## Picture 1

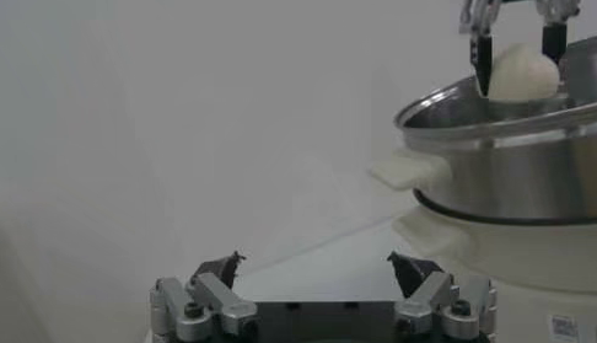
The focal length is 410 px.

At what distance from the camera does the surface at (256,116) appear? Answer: 0.662 m
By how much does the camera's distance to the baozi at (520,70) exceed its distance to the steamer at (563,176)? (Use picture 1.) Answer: 0.125 m
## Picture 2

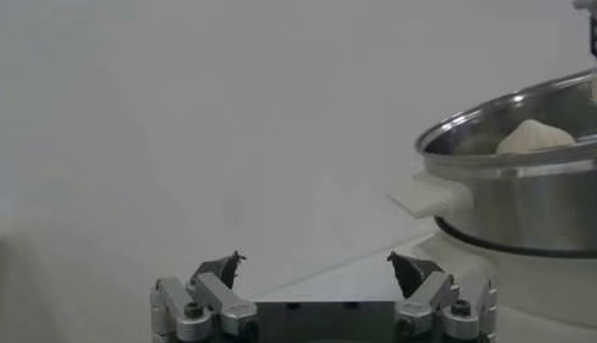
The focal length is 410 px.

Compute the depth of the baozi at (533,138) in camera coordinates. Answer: 0.399 m
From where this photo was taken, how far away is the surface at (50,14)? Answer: 0.604 m
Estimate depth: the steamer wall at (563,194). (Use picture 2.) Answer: 0.252 m
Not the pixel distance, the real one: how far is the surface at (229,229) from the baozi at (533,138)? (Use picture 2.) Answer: 0.479 m
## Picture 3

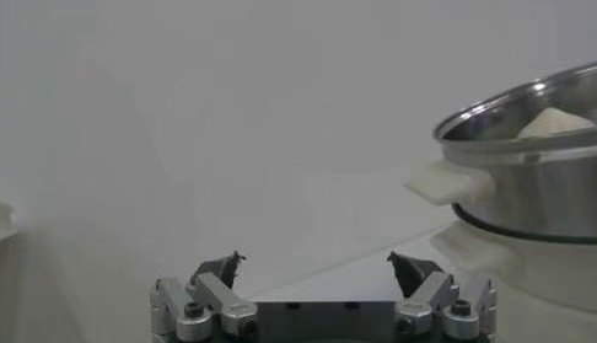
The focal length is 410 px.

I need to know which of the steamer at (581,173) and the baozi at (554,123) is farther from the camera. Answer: the baozi
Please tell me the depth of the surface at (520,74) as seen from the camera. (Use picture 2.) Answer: 0.680 m
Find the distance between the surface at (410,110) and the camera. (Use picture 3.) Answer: 0.671 m
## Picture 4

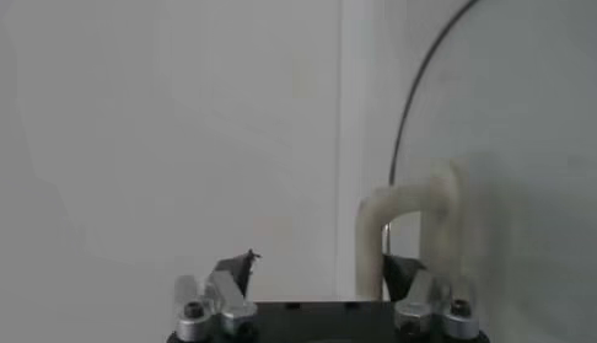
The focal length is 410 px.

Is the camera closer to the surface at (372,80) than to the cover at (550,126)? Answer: no
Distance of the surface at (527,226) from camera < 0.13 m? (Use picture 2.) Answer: no
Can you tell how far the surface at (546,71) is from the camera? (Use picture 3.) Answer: 0.669 m
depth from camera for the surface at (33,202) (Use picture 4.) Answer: 0.501 m
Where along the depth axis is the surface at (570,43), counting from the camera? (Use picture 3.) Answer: 0.662 m
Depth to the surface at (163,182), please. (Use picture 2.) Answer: 0.671 m
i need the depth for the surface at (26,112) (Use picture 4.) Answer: 0.486 m
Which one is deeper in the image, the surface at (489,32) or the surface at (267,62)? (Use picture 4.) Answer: the surface at (267,62)
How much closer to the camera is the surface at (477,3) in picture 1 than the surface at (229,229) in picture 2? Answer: 0.324 m
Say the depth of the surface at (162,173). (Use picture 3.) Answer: 0.672 m
